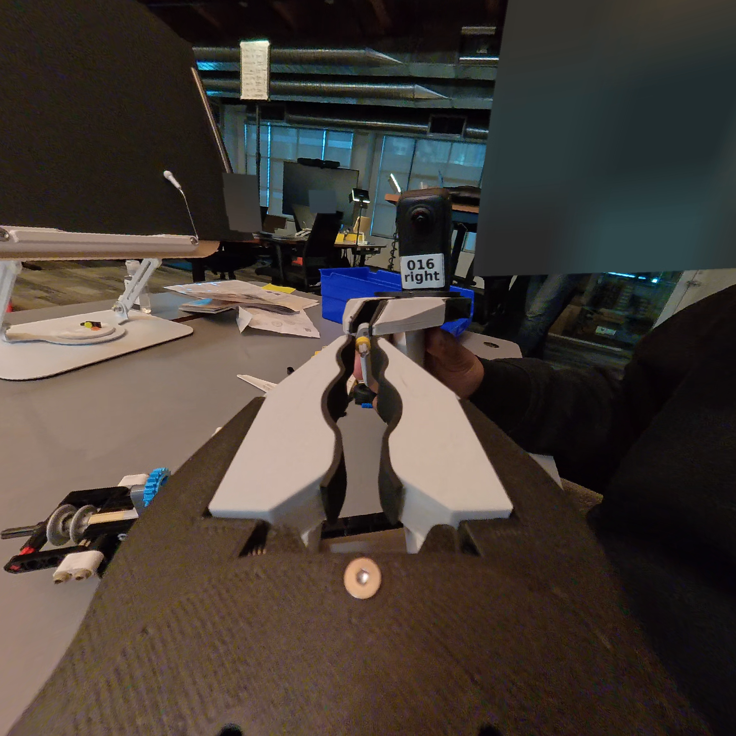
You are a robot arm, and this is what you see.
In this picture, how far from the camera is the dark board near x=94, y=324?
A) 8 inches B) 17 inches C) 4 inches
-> B
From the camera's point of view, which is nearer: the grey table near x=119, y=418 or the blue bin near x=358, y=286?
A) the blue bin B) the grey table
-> B
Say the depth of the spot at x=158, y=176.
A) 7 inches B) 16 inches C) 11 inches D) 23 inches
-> B
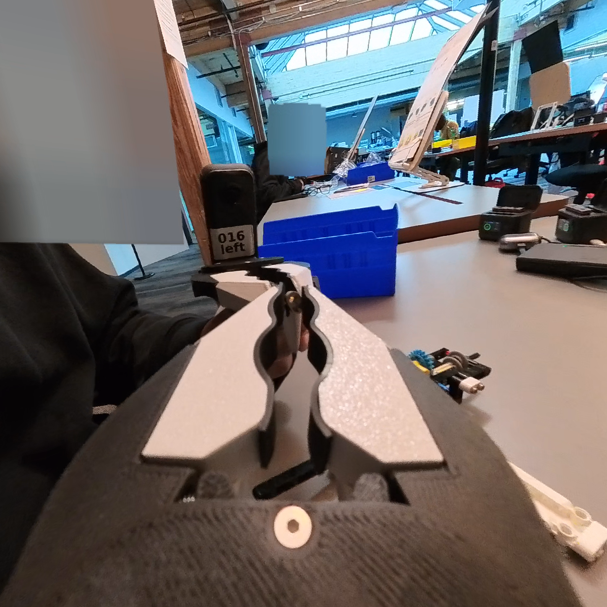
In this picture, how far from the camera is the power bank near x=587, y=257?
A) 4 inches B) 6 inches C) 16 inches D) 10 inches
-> C
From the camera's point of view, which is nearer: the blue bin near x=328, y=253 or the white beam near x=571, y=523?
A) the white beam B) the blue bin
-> A
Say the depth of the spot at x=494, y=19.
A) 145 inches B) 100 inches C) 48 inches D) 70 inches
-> C
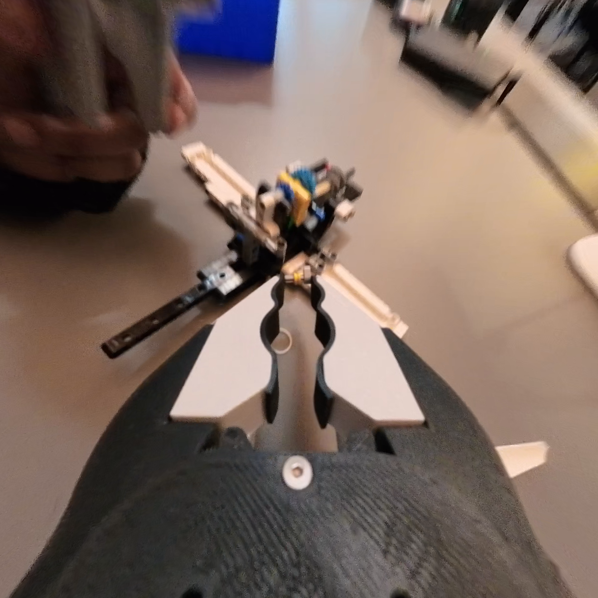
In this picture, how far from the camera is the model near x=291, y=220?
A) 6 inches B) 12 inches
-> A
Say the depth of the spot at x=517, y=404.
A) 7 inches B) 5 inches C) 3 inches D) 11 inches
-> A
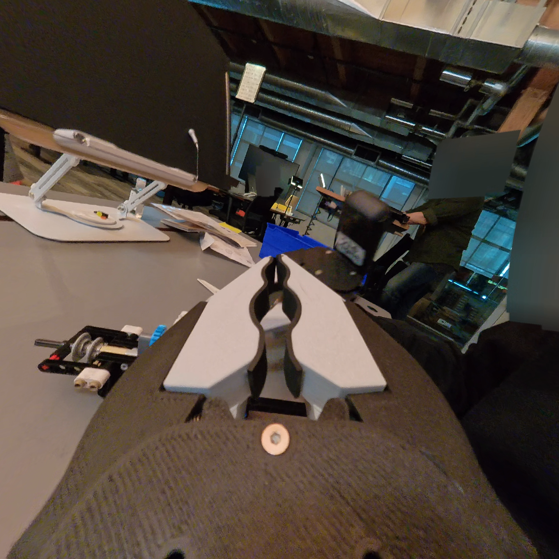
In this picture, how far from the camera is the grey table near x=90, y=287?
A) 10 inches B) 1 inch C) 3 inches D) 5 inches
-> A
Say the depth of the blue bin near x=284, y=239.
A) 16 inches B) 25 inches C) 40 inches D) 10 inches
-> B
